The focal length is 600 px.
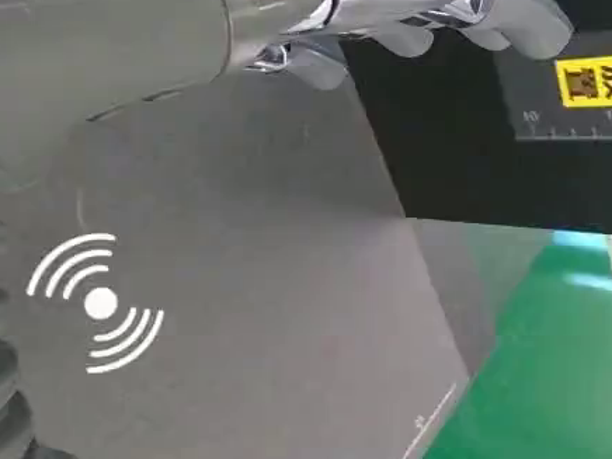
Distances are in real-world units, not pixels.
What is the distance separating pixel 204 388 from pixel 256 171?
0.100 m

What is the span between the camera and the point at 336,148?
1.074 feet

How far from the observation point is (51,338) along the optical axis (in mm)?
236

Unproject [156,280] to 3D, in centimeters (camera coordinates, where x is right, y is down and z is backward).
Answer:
(-5.9, 2.0, -26.2)

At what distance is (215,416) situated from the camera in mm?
288

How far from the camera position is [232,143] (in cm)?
28.1

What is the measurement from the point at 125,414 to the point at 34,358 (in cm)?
4.4

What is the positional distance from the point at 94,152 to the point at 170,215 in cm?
4.0

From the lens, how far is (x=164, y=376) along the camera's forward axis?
0.882 feet

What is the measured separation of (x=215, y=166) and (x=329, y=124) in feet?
0.242

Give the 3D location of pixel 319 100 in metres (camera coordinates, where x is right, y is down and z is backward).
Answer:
(0.008, -0.067, -0.315)

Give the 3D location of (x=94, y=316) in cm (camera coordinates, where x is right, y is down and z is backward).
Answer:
(-7.7, 3.2, -24.6)

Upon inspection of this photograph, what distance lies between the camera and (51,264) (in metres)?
0.234

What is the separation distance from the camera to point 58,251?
0.235 m

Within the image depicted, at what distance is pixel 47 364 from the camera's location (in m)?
0.236

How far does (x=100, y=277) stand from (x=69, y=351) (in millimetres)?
28

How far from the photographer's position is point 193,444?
0.281m
